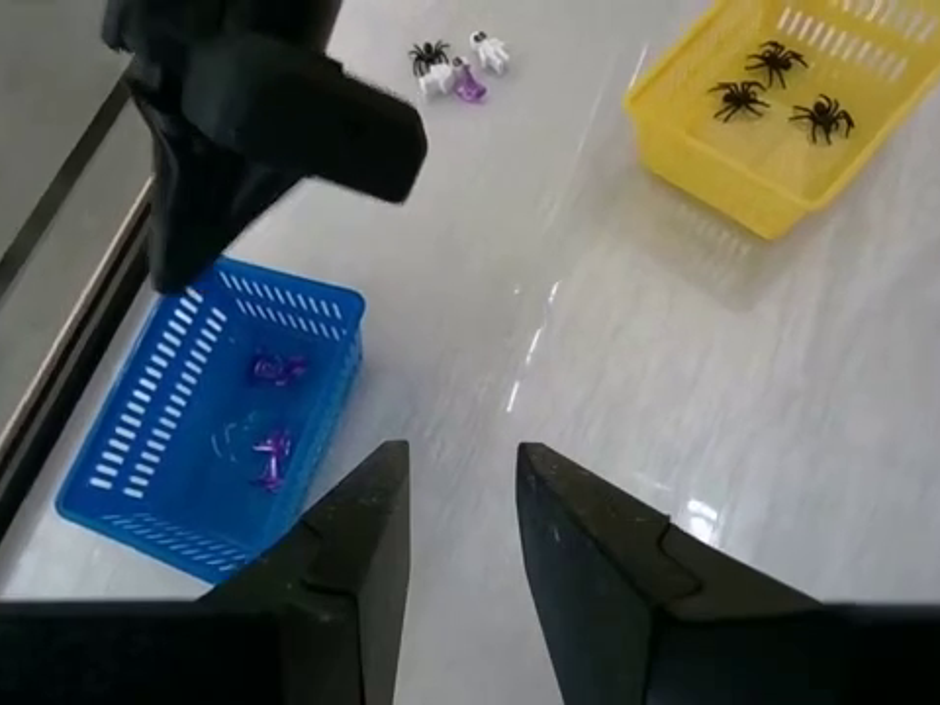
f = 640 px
<question>How far should the end effector advance along its axis to be level with the blue basket near x=159, y=488 in cm? Round it.</question>
<answer>21</answer>
<question>how far till the fingertips are even with the yellow basket near x=878, y=46
Measure in cm. Round it.</question>
<answer>30</answer>
<question>The gripper needs to line up with the yellow basket near x=878, y=46; what side-to-side move does that take in cm? Round it. Count right as positive.</question>
<answer>26</answer>
<question>The black toy spider near x=778, y=57 — left of the gripper or not?</question>
<answer>No.</answer>
<question>which way in the cam pic up or down so the jaws face the blue basket near x=159, y=488</question>
<answer>down</answer>
<question>Sideways, where's the blue basket near x=159, y=488 compared to the fingertips in cm? Round it. Positive means right.</question>
<answer>-15</answer>
<question>wrist cam: the black toy spider near x=778, y=57 above or below the jaws' center line, how far
Measure in cm. Round it. Positive means up.</question>
<answer>10</answer>
